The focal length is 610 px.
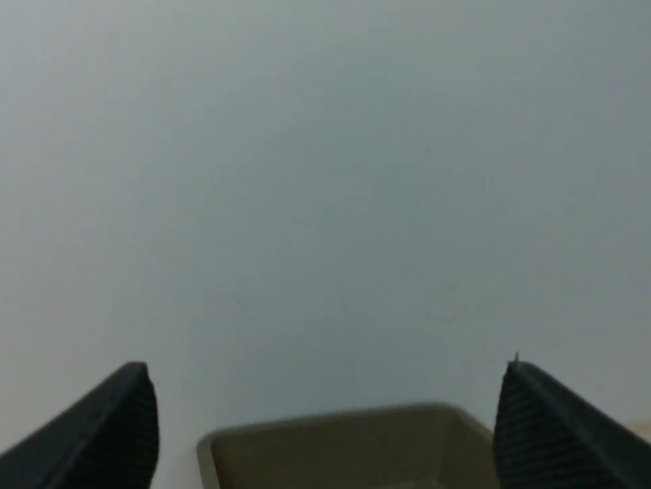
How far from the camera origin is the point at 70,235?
1.817ft

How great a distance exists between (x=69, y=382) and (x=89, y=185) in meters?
0.190

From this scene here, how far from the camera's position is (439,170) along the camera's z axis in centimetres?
66.5

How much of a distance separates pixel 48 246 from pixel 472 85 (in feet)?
1.486

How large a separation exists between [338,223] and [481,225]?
175 mm

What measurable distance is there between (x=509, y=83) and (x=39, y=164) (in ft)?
1.575

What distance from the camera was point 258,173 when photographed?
600 millimetres

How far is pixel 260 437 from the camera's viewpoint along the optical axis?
0.640m

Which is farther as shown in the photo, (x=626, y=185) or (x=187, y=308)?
(x=626, y=185)

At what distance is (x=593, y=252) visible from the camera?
760 mm

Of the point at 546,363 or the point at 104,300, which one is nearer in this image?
the point at 104,300

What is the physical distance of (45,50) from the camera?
0.516 m

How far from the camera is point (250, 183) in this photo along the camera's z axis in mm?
599

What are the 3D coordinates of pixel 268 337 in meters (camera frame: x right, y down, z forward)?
(-0.060, 0.098, 0.641)

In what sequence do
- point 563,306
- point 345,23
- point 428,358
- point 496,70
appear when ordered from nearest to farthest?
point 345,23 < point 496,70 < point 428,358 < point 563,306

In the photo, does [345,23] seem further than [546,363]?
No

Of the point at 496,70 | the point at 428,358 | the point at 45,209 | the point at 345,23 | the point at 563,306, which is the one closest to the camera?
the point at 45,209

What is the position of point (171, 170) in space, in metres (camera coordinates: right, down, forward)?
(-0.144, -0.070, 0.572)

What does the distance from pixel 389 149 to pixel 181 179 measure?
216 millimetres

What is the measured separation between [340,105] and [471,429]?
376 millimetres

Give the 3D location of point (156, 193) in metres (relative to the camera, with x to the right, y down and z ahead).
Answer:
(-0.158, -0.047, 0.571)

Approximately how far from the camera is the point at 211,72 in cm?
56.5

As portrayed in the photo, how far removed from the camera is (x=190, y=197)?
22.94 inches
